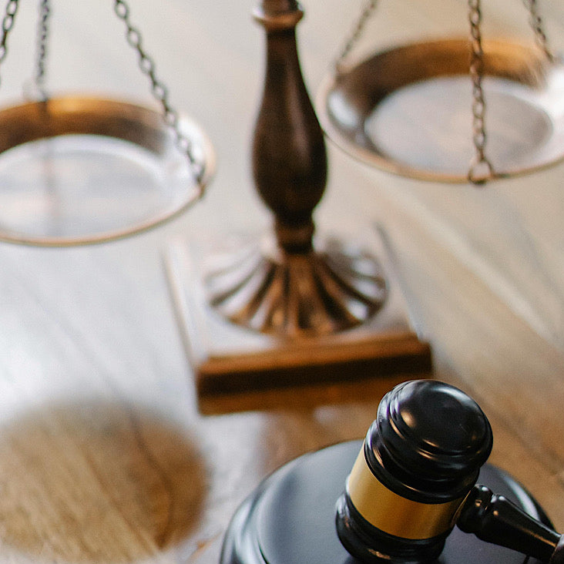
1. Let me know the length of the gold band on gavel. No need to be exact.
It's about 0.04 meters long.
2. Distance of the gold band on gavel seen at 397,506 relative to the scale pan seen at 66,171? No need to be exact.
Around 0.27 meters, point to point.
3. quick check: the scale pan seen at 66,171 or the gavel head closer to cam?
Closer: the gavel head
